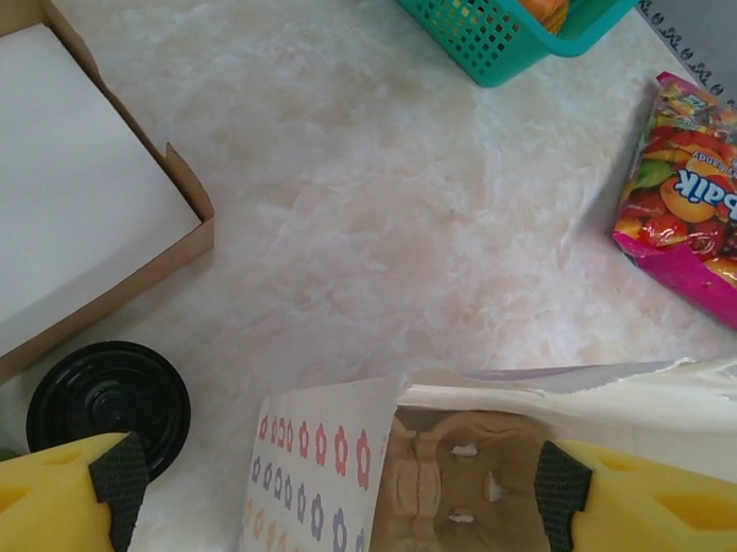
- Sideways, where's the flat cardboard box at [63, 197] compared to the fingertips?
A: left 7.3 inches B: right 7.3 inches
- A
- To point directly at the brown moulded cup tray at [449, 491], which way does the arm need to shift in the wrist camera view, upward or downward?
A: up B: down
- B
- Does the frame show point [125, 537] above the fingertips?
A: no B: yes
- A
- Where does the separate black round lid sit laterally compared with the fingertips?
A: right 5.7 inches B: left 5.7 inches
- B
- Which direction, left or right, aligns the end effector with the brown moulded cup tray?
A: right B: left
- A
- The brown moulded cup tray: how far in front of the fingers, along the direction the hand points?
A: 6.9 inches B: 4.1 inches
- A
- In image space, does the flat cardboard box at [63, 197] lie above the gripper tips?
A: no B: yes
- B
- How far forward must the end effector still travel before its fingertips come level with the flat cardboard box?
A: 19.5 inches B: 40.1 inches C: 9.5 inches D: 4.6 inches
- C
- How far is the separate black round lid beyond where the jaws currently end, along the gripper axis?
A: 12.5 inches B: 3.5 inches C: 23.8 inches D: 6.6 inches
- D
